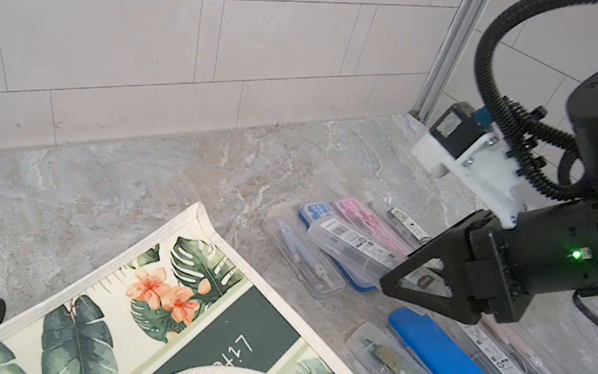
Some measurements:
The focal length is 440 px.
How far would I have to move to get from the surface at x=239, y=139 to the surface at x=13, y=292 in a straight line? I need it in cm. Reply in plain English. The estimated distance from the surface at x=13, y=292 to the surface at x=239, y=139 is 42.8 centimeters.
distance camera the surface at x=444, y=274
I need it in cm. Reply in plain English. The surface at x=444, y=274 appears at a camera distance of 38.9 centimeters.
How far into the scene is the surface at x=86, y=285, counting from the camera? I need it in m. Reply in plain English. Relative to the camera, the surface at x=86, y=285 sits at a depth of 0.305 meters.
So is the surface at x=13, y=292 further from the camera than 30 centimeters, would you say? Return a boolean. true
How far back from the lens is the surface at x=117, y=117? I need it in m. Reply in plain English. The surface at x=117, y=117 is at a depth of 0.686 meters.
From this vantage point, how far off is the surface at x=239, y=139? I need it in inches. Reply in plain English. The surface at x=239, y=139 has a depth from the camera of 29.3 inches.
